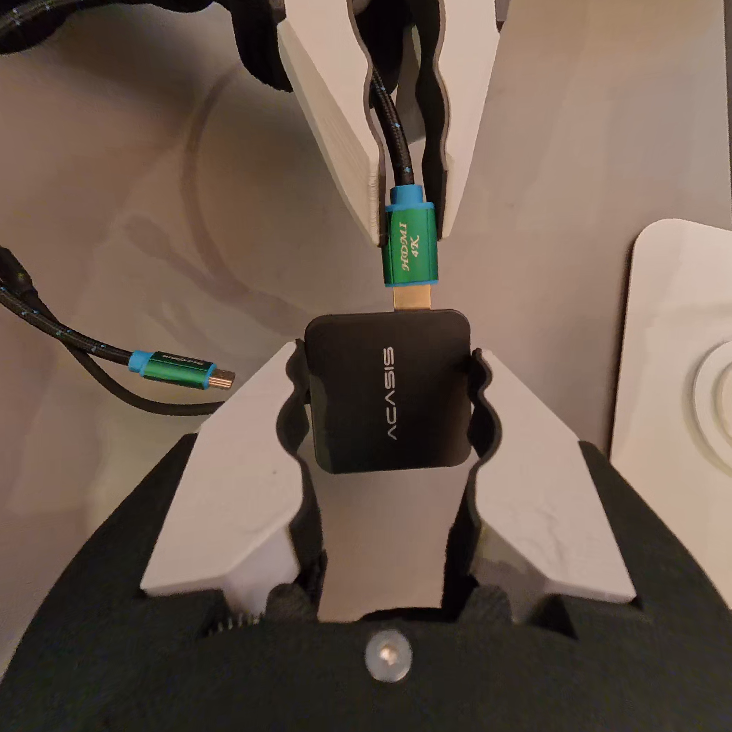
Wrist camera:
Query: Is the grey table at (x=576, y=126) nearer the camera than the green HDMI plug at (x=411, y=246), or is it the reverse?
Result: the green HDMI plug
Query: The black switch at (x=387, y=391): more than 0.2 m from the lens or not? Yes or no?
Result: no
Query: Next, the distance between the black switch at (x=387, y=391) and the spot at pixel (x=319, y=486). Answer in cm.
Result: 9.7 cm
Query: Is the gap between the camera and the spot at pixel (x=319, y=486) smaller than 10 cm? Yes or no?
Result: no
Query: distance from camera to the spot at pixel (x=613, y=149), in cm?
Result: 26.5 cm
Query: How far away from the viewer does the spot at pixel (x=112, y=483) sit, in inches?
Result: 8.5 in
